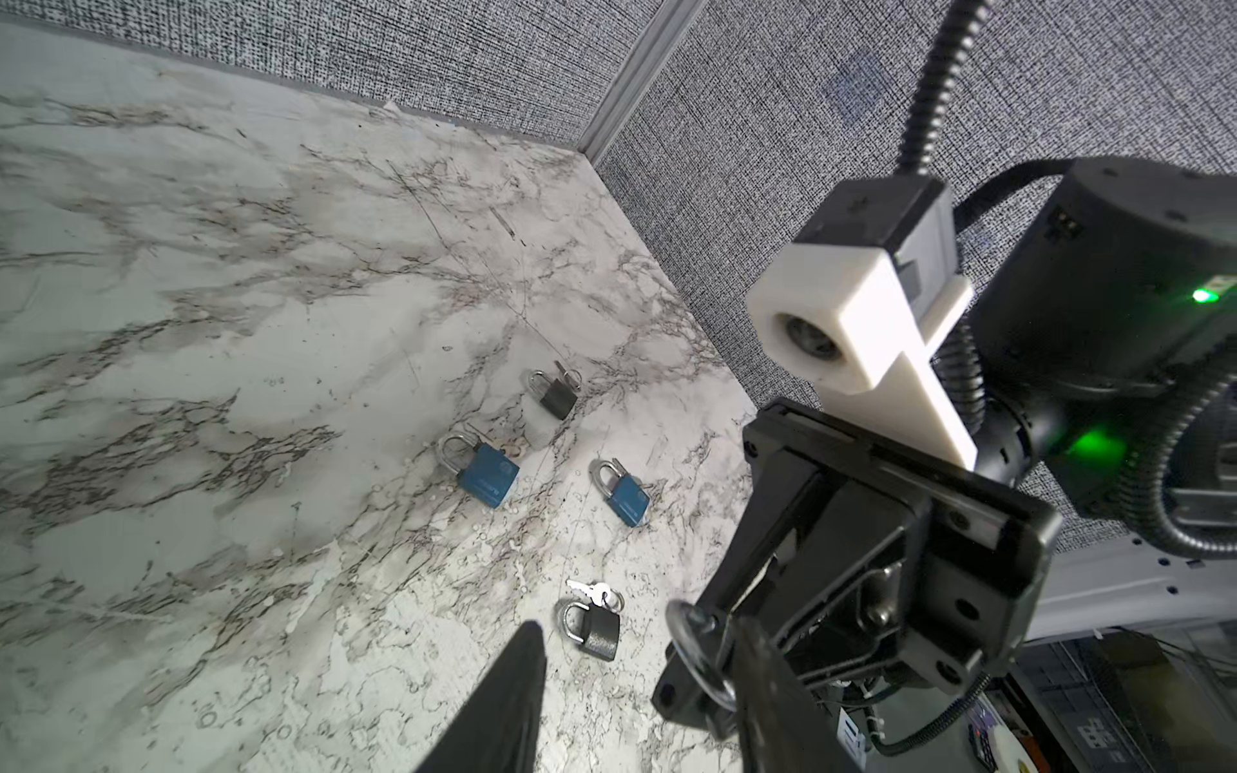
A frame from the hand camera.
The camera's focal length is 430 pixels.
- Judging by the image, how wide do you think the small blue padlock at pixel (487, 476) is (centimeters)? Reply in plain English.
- Around 3.5cm, I'd say.
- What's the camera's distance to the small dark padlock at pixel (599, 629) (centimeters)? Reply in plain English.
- 32.6cm from the camera.
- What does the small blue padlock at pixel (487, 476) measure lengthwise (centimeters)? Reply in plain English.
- Looks like 6.4cm.
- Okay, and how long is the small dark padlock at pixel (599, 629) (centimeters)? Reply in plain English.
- About 4.6cm.
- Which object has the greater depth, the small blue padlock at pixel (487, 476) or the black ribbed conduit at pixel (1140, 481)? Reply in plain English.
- My answer is the small blue padlock.
